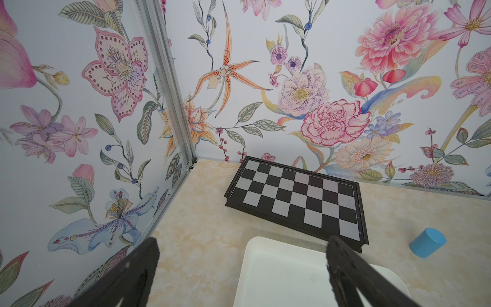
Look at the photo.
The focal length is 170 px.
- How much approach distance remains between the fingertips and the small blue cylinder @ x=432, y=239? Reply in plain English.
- Something like 151 mm.
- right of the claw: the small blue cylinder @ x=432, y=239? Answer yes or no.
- yes
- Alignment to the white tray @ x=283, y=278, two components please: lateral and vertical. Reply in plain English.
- Shift 77 mm to the right and 261 mm down.
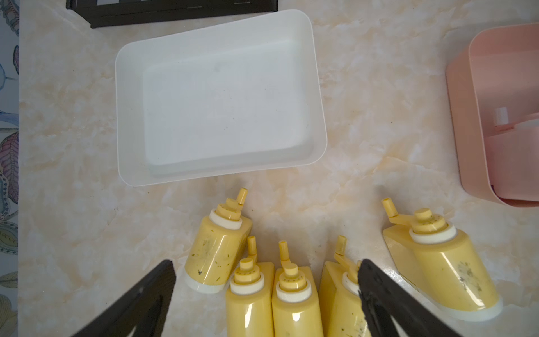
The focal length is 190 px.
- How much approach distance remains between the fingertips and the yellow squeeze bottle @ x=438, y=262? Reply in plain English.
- Something like 46 mm.
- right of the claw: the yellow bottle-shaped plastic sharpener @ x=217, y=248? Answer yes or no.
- no
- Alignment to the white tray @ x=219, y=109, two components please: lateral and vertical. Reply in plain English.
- Shift 69 mm to the left and 31 mm up.
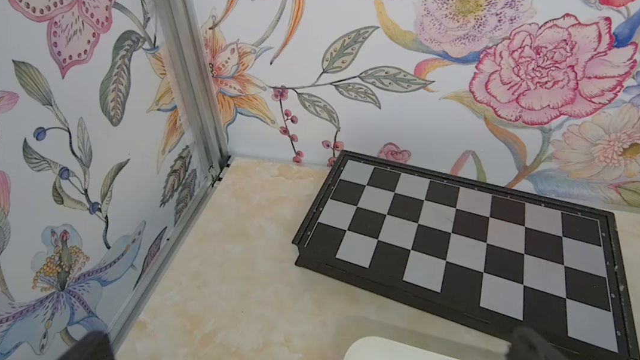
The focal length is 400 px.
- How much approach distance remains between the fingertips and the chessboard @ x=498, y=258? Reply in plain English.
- Something like 242 mm.
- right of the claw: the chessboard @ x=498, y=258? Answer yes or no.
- yes
